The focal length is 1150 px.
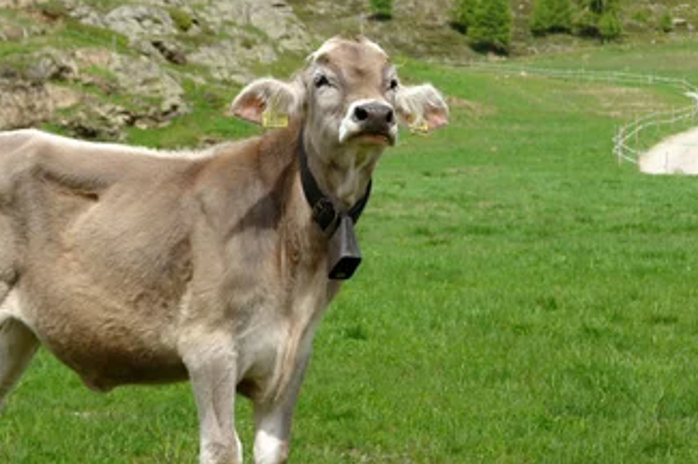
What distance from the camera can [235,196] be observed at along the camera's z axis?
7.69 metres

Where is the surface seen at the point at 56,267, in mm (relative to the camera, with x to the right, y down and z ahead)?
(-1994, 242, 7866)

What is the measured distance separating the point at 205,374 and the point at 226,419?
310mm

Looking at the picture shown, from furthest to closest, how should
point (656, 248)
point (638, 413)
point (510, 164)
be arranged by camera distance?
point (510, 164) → point (656, 248) → point (638, 413)

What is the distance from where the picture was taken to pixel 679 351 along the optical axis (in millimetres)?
13917

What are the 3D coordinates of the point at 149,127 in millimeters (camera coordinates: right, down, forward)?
(-9006, -4696, 51989)

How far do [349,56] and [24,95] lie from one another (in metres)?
45.4

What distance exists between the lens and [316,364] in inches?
549

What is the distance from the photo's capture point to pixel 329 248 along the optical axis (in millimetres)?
7519

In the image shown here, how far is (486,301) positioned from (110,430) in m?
7.91

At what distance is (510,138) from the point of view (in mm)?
58571

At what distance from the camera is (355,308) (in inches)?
690

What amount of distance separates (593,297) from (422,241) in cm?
903

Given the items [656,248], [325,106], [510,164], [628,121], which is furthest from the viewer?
[628,121]

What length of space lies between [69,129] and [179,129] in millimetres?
4953

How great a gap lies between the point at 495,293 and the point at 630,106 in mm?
58082

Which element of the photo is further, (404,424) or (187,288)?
(404,424)

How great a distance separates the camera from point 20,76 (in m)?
50.7

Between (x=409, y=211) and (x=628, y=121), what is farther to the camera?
(x=628, y=121)

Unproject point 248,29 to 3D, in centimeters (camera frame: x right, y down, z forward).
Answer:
(-599, -1205, 6851)

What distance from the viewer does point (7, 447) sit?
1056 cm

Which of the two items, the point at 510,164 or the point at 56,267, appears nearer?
the point at 56,267

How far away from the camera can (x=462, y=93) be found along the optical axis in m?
70.9
